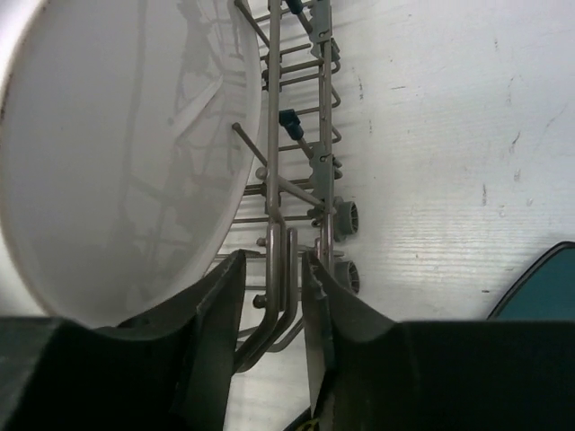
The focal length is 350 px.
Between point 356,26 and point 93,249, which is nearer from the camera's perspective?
point 93,249

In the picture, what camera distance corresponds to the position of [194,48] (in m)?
0.175

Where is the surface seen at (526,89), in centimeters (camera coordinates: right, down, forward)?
(17.3, -9.5, 25.2)

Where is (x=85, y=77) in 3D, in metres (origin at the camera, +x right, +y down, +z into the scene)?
(-0.072, -0.051, 0.125)

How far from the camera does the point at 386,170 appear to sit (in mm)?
285

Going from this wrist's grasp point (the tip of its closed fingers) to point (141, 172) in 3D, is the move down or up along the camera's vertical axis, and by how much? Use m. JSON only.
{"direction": "up", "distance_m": 0.038}

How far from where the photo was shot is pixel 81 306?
12.9 centimetres

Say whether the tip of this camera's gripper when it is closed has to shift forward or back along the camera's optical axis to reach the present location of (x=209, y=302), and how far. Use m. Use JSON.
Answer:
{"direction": "back", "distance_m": 0.060}

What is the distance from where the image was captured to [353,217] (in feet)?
0.925

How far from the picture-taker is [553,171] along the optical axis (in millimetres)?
237

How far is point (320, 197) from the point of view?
0.224 m

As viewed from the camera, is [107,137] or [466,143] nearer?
[107,137]

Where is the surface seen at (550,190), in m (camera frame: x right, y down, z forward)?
(0.179, -0.020, 0.237)

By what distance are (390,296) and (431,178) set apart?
97 mm

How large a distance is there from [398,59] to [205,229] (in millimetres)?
222

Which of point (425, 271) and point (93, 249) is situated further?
point (425, 271)

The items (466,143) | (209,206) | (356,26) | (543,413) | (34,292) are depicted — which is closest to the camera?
(543,413)

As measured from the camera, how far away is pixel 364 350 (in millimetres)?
42

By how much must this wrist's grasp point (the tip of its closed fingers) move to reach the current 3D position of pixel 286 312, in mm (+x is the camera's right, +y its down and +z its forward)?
(6, 27, 17)

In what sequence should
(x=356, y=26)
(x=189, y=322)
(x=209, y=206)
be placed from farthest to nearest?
1. (x=356, y=26)
2. (x=209, y=206)
3. (x=189, y=322)

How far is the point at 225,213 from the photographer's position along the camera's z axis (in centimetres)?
20.8

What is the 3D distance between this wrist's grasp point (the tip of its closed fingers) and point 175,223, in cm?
5.7

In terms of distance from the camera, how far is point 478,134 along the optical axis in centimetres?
26.1

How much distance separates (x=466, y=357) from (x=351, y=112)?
0.296 metres

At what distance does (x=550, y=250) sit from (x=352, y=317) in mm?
197

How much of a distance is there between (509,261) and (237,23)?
23.5 cm

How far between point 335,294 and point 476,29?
0.921 feet
